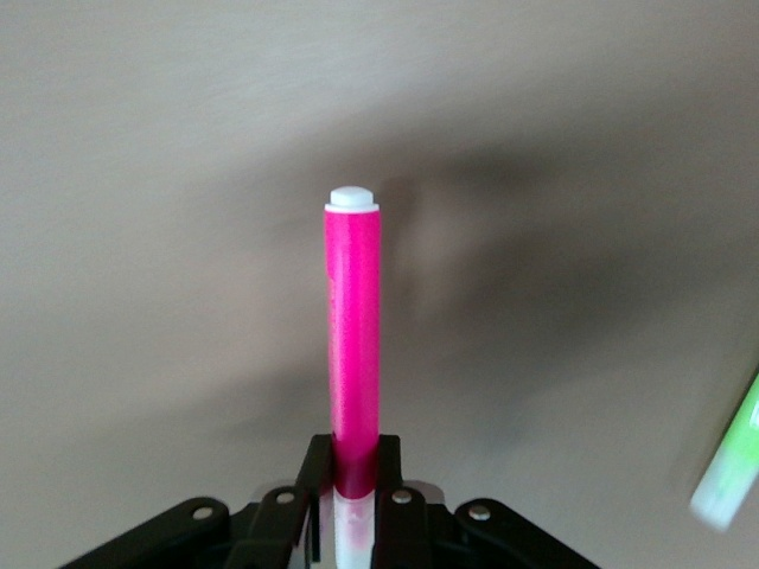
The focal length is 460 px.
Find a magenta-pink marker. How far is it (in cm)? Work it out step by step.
Position in the image: (354, 344)
Opposite edges: (329, 342), (378, 342)
Apparent span = 378 - 329 = 49 px
Physical span ≈ 1.4 cm
Depth = focal length · physical span / apparent span = 460 · 1.4 / 49 = 13.1 cm
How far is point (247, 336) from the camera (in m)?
0.171
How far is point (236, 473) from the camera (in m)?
0.197
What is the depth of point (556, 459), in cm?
19.5
